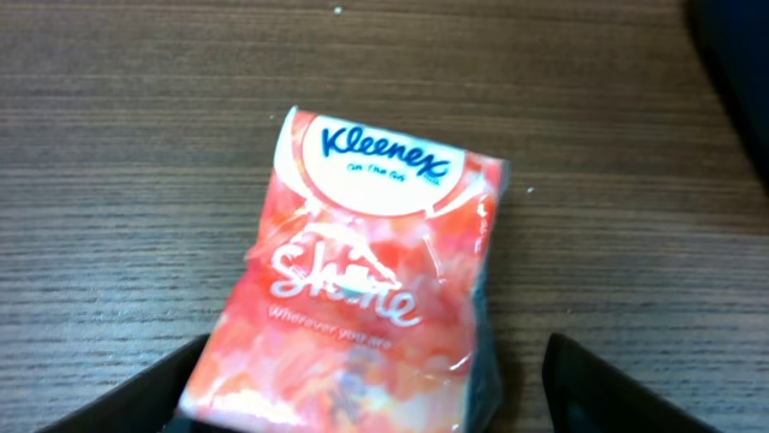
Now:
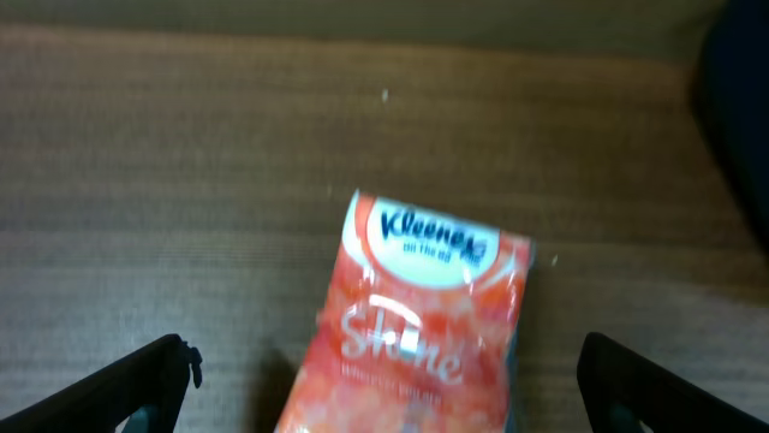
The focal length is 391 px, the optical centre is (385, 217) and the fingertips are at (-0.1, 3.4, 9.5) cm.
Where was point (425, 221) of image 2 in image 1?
[375, 137]
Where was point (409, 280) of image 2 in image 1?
[353, 206]
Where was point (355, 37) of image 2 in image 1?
out of view
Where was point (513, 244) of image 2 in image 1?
[482, 163]
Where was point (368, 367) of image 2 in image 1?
[304, 308]
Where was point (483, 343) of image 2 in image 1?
[445, 277]
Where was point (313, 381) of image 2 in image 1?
[234, 326]
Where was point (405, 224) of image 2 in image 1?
[350, 140]
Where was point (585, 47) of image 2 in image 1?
out of view
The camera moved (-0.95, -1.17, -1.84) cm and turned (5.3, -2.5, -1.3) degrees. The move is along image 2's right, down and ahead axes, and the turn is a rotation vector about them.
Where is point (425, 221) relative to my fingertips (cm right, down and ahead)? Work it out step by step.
In image 1: (375, 137)
Lens distortion: small
Corrected for the turn = (375, 137) rotated by (-5.3, 2.5, 1.3) degrees = (393, 174)
Disparity in y = 174 - 221 = -47 px
Pixels from centre = 174 - 217 = -43 px
Depth = (focal length * move down - pixels from centre * move ahead) / disparity = (391 * (-1.17) - (-43) * (-1.84)) / (-47) = (-457.47 - 79.12) / (-47) = -536.59 / (-47) = 11.4 cm
Right of the camera = (x - centre x) * depth / focal length = (425 - 385) * 11.4 / 391 = 1.2 cm
Down from the camera = (y - centre y) * depth / focal length = (221 - 217) * 11.4 / 391 = 0.1 cm
Offset = (right, down, depth) - fingertips = (1.2, 0.1, 11.4) - (-0.1, 3.4, 9.5) = (1.3, -3.3, 1.9) cm
If I closed now, would that point be between the fingertips? no
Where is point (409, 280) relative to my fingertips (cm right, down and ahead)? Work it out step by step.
In image 1: (353, 206)
Lens distortion: small
Corrected for the turn = (353, 206) rotated by (-5.3, 2.5, 1.3) degrees = (370, 242)
Disparity in x = 370 - 409 = -39 px
Pixels from centre = 370 - 385 = -15 px
Depth = (focal length * move right - pixels from centre * move ahead) / disparity = (391 * (-0.95) - (-15) * (-1.84)) / (-39) = (-371.45 - 27.6) / (-39) = -399.05 / (-39) = 10.2 cm
Right of the camera = (x - centre x) * depth / focal length = (409 - 385) * 10.2 / 391 = 0.6 cm
Down from the camera = (y - centre y) * depth / focal length = (280 - 217) * 10.2 / 391 = 1.6 cm
Offset = (right, down, depth) - fingertips = (0.6, 1.6, 10.2) - (-0.1, 3.4, 9.5) = (0.7, -1.8, 0.7) cm
If I closed now, would that point be between the fingertips? maybe
